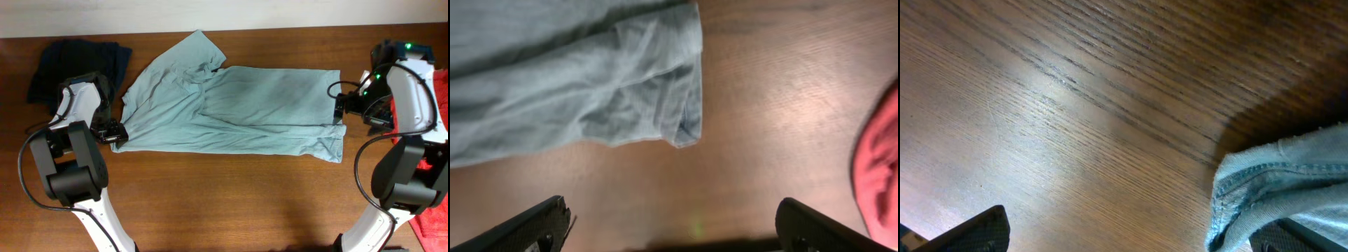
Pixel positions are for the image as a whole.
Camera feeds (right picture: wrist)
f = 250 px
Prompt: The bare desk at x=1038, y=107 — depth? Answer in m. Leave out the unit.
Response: 0.112

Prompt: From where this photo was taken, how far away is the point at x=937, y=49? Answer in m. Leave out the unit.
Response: 0.118

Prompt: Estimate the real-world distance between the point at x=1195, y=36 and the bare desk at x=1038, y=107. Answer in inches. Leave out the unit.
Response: 2.9

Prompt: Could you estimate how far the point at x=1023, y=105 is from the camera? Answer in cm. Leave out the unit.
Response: 11.5

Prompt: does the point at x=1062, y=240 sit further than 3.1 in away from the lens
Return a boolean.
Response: true

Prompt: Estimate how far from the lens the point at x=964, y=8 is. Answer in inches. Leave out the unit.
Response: 3.8

